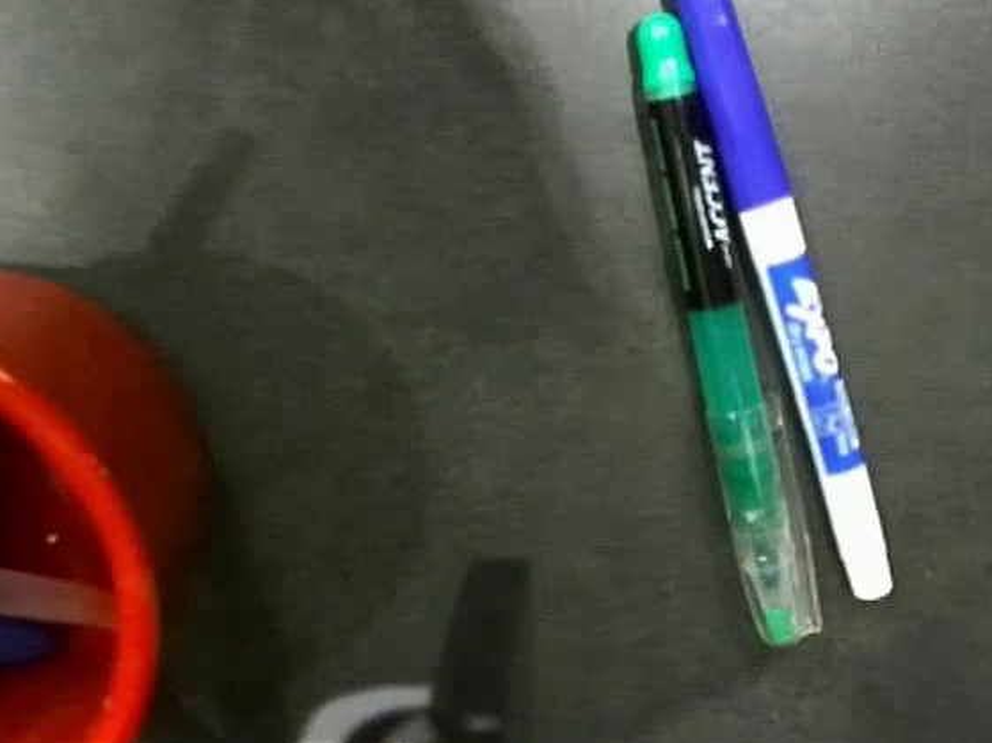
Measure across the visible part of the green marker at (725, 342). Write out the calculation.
Physical size ≈ 13.2 cm
Endpoints: (651, 15), (793, 641)
Apparent size = √((793 − 651)² + (641 − 15)²) = 642 px
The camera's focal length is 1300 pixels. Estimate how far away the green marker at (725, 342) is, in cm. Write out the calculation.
Distance = focal length × physical size ÷ apparent size = 1300 × 13.2 ÷ 642 = 26.7 cm
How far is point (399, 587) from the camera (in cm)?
27.6
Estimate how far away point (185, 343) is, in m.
0.26
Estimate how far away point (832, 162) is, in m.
0.27
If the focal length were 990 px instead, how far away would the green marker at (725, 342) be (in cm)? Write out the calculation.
Distance = focal length × physical size ÷ apparent size = 990 × 13.2 ÷ 642 = 20.4 cm
